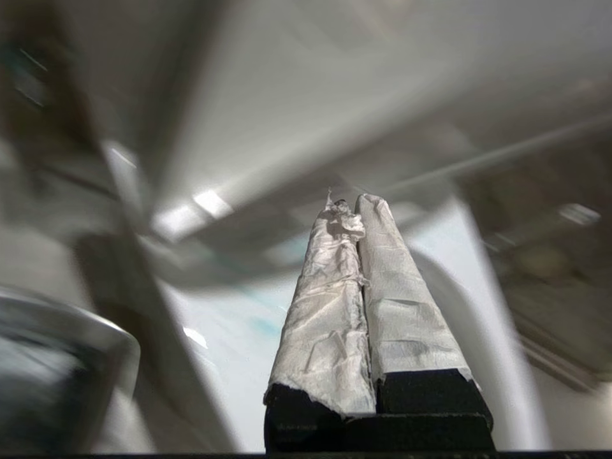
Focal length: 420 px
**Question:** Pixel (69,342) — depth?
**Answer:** 0.443 m.

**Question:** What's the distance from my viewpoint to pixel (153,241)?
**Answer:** 0.374 m.

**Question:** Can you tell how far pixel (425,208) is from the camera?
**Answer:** 0.529 m.

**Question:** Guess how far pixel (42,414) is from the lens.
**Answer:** 0.444 m.

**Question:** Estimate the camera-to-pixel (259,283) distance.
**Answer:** 0.404 m.

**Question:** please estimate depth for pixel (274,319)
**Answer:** 0.400 m.

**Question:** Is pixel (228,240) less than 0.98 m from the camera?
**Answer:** Yes.

